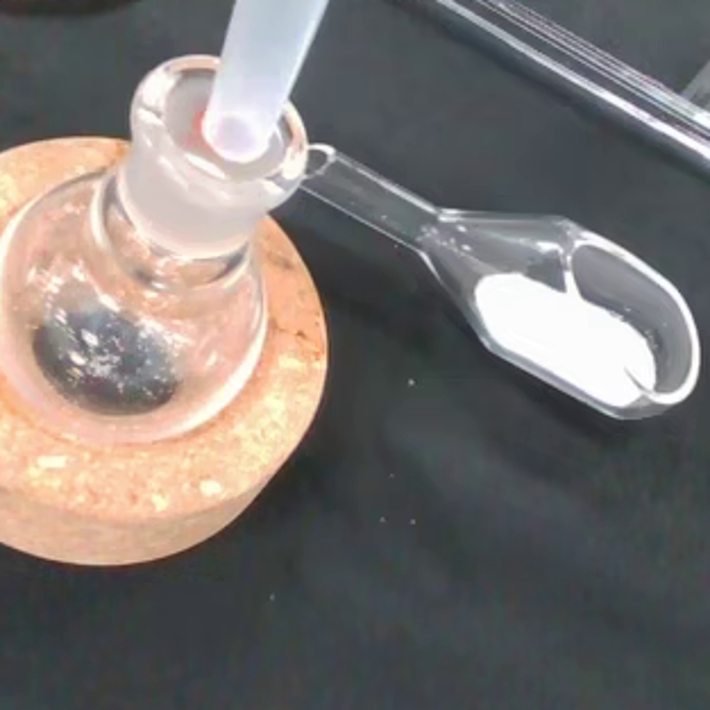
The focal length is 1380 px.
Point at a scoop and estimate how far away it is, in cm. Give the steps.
Pixel: (556, 298)
Edges: (472, 324), (530, 216)
Apparent size = √((530 − 472)² + (324 − 216)²) = 123 px
Actual size ≈ 2.8 cm
Depth = focal length × actual size ÷ apparent size = 1380 × 2.8 ÷ 123 = 31.4 cm
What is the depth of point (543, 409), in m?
0.325
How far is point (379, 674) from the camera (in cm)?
28.2
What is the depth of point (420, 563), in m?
0.296
